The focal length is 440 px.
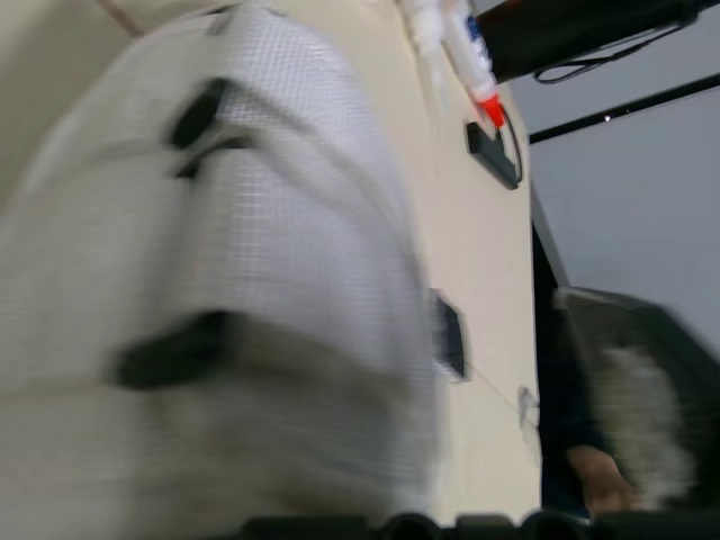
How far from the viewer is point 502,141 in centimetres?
43.7

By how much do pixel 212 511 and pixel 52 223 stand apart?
6.9 cm

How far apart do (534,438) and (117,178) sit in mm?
405

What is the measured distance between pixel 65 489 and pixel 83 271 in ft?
0.14

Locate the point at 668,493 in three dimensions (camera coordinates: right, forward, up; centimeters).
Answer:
(6.3, 9.0, -4.6)

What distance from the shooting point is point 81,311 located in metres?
0.09

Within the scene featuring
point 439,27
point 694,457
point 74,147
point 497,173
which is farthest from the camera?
point 497,173

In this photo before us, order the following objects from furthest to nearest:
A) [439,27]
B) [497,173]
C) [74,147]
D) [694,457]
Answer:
1. [497,173]
2. [439,27]
3. [74,147]
4. [694,457]

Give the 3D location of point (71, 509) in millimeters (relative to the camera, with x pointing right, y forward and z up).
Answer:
(-55, 82, -45)

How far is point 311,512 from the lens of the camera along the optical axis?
8.7 centimetres

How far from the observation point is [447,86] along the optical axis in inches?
13.01

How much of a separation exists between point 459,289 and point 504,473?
141 millimetres

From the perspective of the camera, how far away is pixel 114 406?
0.279ft

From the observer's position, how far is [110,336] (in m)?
0.08

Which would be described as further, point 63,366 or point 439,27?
point 439,27

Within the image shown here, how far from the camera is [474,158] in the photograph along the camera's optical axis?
373 millimetres

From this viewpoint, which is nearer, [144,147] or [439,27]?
[144,147]

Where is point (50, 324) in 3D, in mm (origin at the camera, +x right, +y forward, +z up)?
(-61, 85, -10)

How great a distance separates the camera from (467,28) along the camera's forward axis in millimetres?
340

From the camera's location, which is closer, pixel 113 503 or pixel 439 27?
pixel 113 503

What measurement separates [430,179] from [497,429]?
0.19 meters

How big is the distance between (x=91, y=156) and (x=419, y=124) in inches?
8.38

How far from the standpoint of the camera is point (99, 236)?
0.298ft
